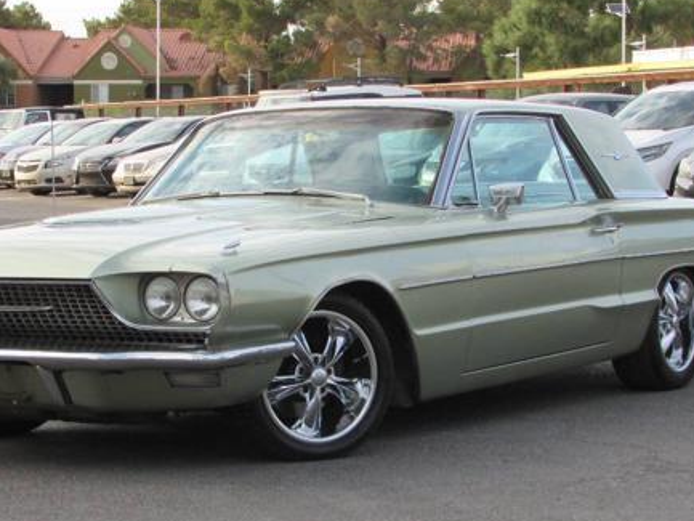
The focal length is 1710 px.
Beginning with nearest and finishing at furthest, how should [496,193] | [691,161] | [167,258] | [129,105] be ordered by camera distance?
[167,258], [496,193], [691,161], [129,105]

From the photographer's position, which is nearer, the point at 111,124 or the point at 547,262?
the point at 547,262

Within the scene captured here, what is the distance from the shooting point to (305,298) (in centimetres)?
634

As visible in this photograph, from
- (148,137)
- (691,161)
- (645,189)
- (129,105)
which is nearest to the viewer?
(645,189)

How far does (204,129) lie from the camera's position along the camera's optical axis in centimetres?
822

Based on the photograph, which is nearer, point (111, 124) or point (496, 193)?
point (496, 193)

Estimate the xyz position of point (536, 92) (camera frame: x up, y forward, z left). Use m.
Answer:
(3.16, 32.24, -3.55)

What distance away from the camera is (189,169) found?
7950 millimetres

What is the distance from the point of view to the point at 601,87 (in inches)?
1201

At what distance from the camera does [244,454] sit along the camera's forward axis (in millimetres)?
6731

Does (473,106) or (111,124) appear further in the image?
(111,124)

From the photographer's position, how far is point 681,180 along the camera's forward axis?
1759 centimetres

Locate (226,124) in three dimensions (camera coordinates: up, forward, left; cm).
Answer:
(65, 811, 57)

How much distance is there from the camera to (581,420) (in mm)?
7751

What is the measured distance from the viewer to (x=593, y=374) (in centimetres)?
917

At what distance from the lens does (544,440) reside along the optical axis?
7245mm

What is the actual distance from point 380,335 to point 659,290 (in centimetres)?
224

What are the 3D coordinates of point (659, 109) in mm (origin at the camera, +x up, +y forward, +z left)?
(1789, 20408, -3711)

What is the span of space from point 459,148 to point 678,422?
160 cm

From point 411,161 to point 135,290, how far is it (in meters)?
1.80

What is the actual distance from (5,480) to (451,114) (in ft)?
8.47

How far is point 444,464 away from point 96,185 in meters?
23.8

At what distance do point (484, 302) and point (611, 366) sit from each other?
2.39m
